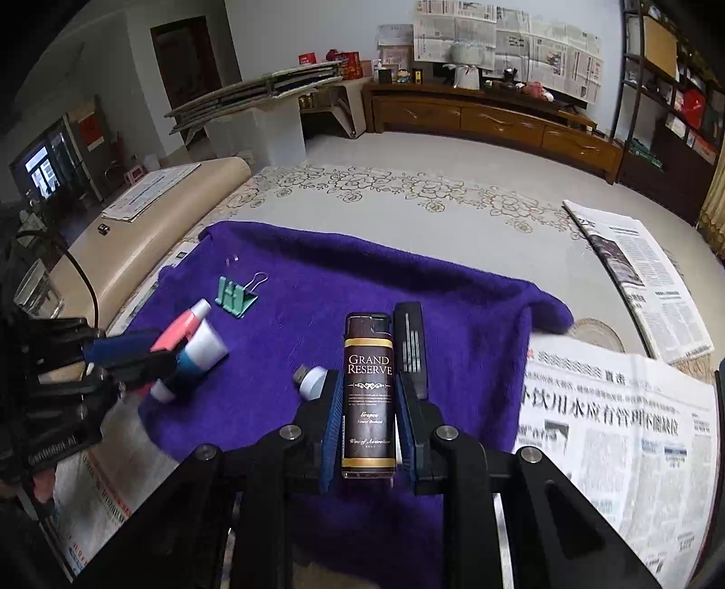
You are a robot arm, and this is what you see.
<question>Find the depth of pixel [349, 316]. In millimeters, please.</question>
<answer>Pixel [349, 316] sits about 138mm away.</answer>
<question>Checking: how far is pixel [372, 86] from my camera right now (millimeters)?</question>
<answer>Pixel [372, 86] sits about 1457mm away.</answer>
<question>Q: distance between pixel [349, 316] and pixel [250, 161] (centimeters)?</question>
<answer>I'd say 159.2cm.</answer>
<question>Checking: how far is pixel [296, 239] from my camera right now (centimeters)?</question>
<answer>25.7cm from the camera.</answer>
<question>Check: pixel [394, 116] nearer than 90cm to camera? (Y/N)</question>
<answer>N</answer>
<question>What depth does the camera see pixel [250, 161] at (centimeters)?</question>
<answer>Looks like 132.2cm.</answer>
